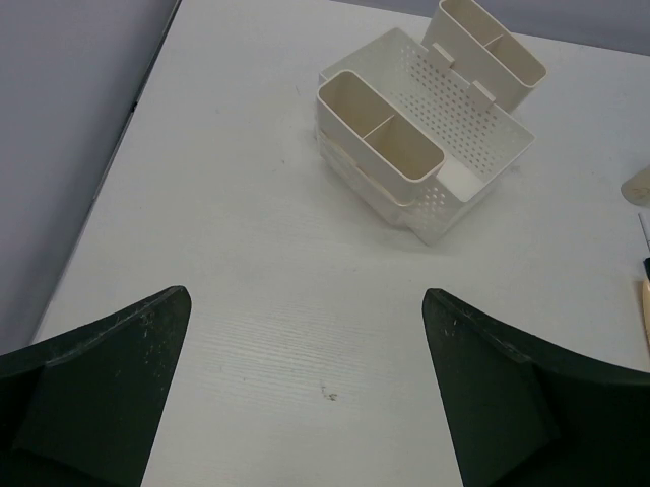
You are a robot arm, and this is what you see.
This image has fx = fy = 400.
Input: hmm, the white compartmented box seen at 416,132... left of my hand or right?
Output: right
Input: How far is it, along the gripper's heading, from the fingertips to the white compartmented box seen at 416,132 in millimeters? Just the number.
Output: 206
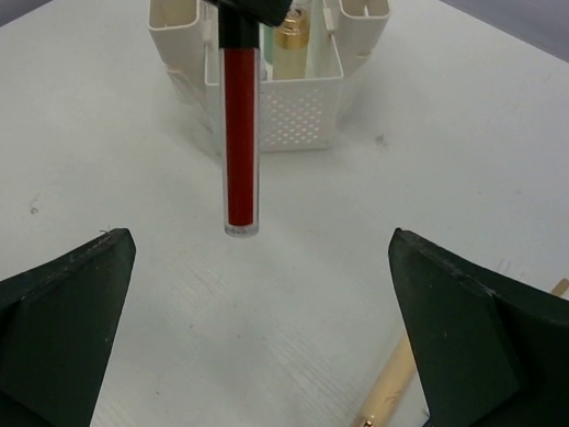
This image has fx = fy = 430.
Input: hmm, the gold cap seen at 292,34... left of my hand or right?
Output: right
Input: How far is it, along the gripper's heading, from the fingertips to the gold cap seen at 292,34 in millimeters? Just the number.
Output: 297
